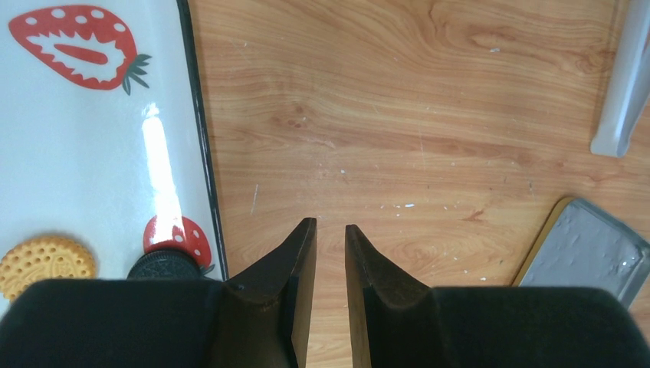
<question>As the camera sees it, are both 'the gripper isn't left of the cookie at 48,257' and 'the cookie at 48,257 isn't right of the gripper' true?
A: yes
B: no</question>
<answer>A</answer>
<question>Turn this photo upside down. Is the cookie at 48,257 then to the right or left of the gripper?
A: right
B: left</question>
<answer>A</answer>
